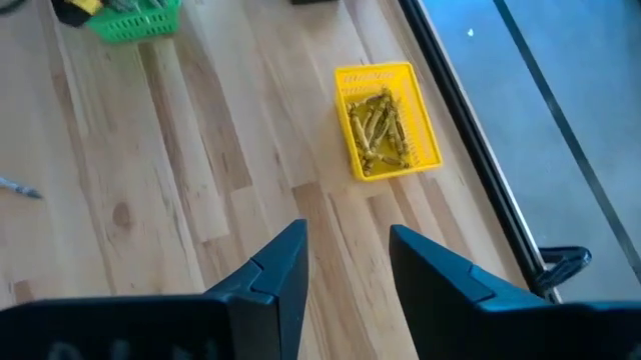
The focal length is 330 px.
> How far from the tips of my gripper is the grey crayon at (16,188)?
a) 0.20m b) 0.43m
b
